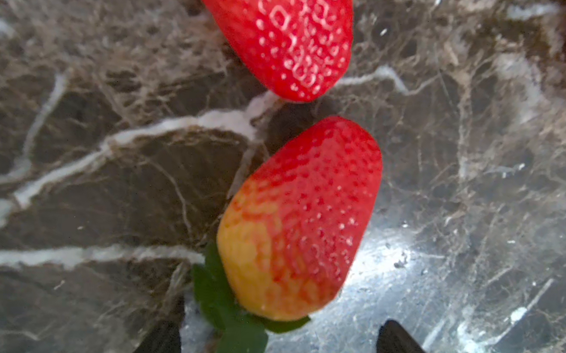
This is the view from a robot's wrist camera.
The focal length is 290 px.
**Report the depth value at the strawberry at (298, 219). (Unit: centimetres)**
Around 7.4 cm.

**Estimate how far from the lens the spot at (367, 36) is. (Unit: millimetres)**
Maybe 99 mm.

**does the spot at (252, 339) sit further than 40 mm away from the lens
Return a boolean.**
true

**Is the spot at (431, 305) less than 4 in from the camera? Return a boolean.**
false

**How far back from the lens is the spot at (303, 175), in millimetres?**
It's roughly 77 mm from the lens.

